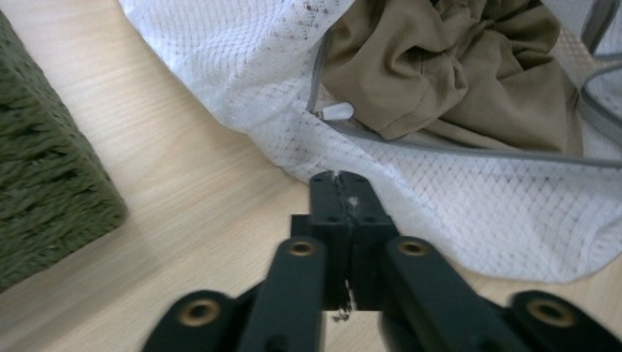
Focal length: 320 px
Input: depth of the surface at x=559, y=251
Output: 6.9 inches.
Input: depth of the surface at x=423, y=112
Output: 7.4 inches.
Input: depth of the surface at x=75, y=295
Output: 5.7 inches.
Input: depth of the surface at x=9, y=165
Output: 4.5 inches.
